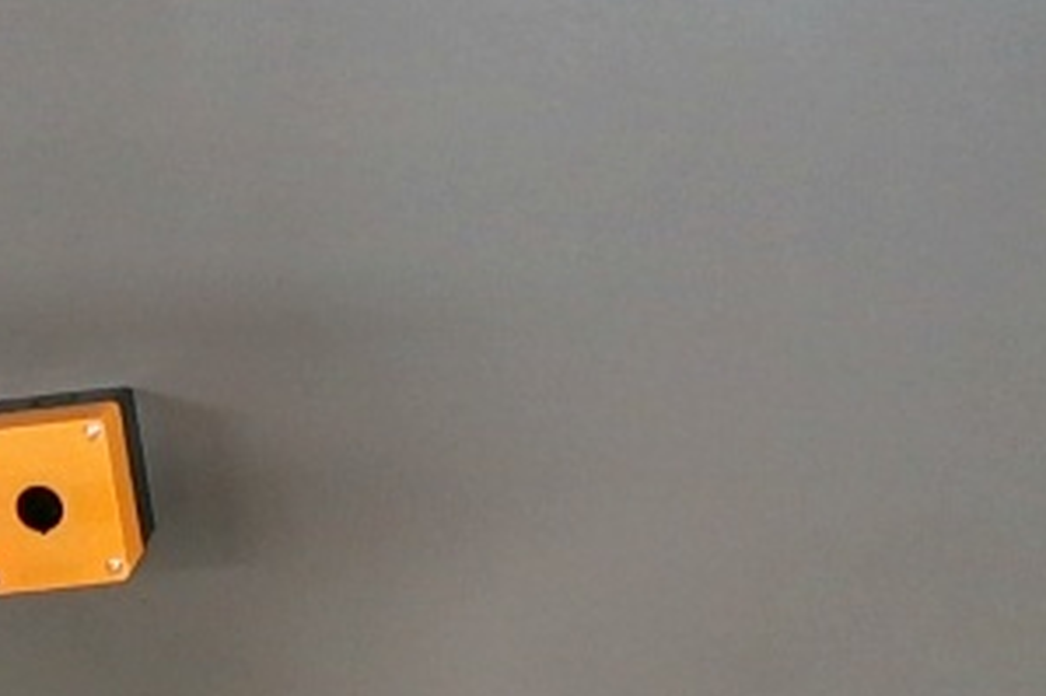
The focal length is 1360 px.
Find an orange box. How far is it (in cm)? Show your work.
Pixel: (47, 470)
Endpoints: (40, 396), (64, 586)
Apparent size = sqrt((64 - 40)^2 + (586 - 396)^2) = 192 px
Real size: about 8.9 cm
Depth = focal length * real size / apparent size = 1360 * 8.9 / 192 = 63.0 cm
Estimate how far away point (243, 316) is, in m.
0.66
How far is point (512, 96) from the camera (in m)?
0.64
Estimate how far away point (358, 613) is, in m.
0.68
